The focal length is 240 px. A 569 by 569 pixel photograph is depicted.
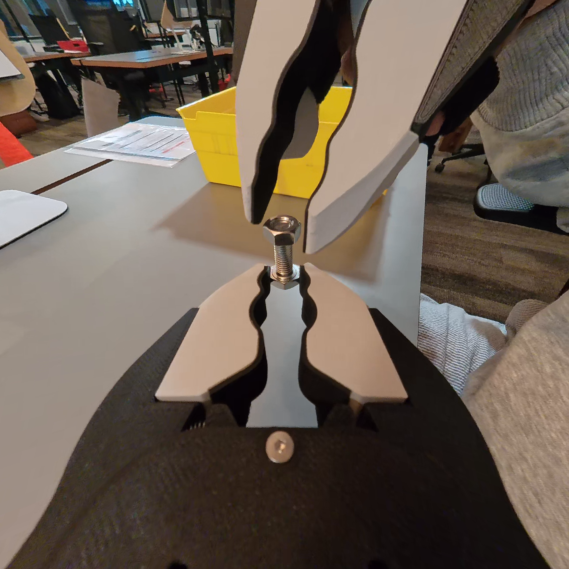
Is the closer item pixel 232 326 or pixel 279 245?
pixel 232 326

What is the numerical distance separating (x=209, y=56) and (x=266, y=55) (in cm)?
117.9

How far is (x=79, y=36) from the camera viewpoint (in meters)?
3.50

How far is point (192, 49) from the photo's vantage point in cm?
214.5

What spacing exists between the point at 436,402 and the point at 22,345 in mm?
301

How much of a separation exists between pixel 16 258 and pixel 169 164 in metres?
0.29

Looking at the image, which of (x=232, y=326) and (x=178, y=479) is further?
(x=232, y=326)

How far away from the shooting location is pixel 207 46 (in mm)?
892

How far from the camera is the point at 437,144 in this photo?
7.832 ft

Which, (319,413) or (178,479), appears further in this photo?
(319,413)

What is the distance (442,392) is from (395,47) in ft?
0.33

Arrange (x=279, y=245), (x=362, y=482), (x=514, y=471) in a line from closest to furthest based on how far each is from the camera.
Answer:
(x=362, y=482), (x=279, y=245), (x=514, y=471)

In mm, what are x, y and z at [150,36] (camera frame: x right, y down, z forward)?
(-1701, -3152, 3035)

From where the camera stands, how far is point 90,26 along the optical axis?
2.38 meters

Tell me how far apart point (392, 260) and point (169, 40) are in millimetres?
4227

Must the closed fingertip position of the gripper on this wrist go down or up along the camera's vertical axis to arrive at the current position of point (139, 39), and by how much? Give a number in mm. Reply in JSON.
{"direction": "up", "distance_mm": 3102}

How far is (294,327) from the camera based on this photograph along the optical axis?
212 mm

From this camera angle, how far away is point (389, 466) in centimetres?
4.7

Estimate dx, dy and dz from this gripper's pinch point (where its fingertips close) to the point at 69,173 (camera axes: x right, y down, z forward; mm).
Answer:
(-398, -197, 300)

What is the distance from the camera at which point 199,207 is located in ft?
1.15

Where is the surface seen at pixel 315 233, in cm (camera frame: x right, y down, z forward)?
(1.3, -2.1, 9.9)

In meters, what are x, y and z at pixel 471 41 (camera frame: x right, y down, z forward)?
(0.049, -0.063, 0.062)

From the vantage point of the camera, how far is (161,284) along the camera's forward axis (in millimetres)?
249

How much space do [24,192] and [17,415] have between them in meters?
0.40

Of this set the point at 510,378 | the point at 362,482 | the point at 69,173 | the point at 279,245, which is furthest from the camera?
the point at 69,173

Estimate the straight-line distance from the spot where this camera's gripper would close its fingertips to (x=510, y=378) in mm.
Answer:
169

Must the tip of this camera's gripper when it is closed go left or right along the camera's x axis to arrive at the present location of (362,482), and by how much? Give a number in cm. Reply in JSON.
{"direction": "right", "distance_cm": 1.6}
